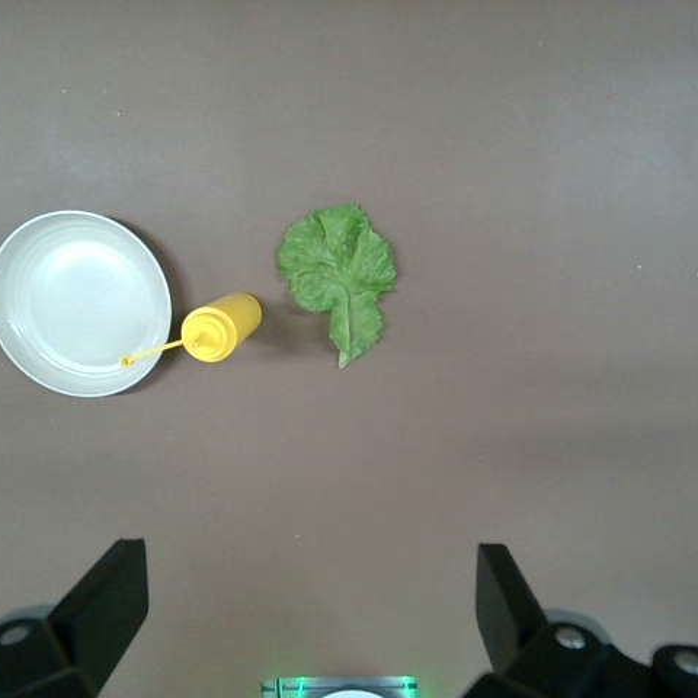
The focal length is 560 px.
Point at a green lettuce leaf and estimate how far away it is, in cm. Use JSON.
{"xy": [336, 265], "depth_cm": 58.8}
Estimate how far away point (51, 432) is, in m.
0.650
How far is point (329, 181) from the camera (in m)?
0.587
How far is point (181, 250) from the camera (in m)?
0.605
